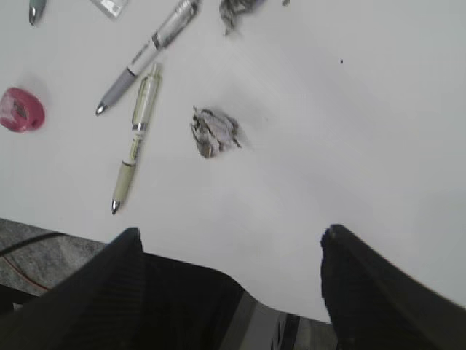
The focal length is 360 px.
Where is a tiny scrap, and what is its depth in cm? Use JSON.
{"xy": [214, 129], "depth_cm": 29.0}
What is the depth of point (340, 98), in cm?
29.0
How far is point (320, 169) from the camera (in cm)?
30.4
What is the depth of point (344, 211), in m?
0.31
